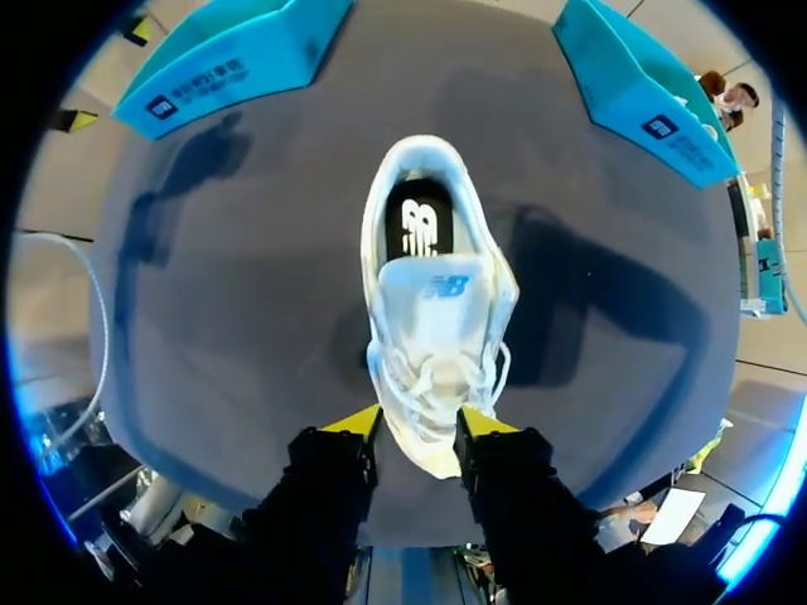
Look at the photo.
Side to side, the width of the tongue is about 6.1cm.
